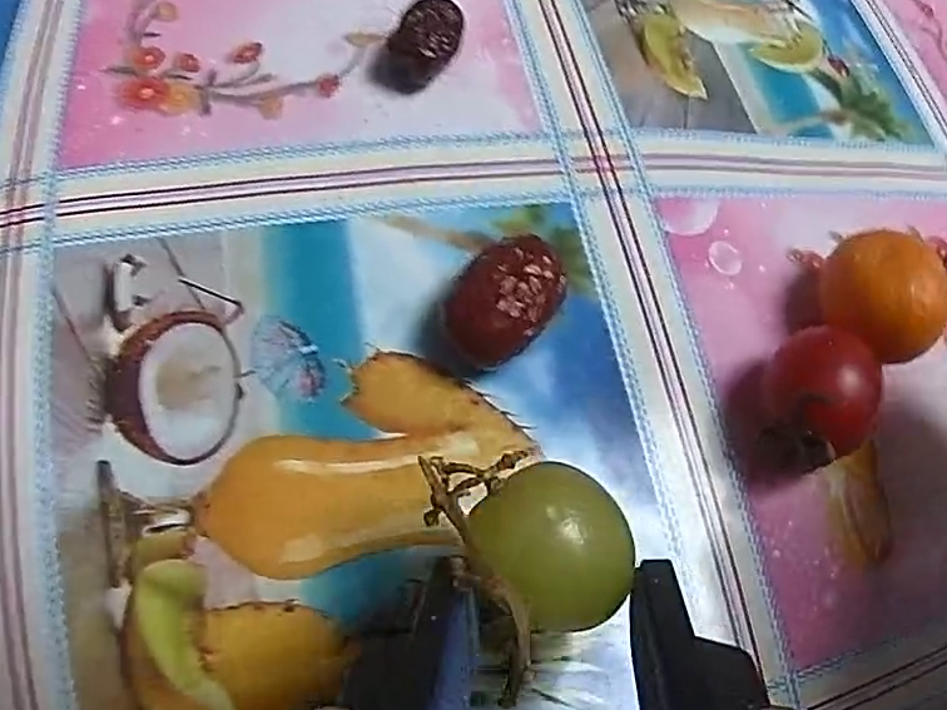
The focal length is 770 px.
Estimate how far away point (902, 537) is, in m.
0.176
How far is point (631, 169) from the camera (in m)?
0.195
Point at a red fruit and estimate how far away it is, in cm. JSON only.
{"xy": [822, 385], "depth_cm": 15.5}
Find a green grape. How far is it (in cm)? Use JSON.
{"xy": [550, 531], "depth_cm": 11.6}
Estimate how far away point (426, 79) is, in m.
0.188
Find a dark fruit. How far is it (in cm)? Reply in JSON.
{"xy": [509, 288], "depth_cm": 15.2}
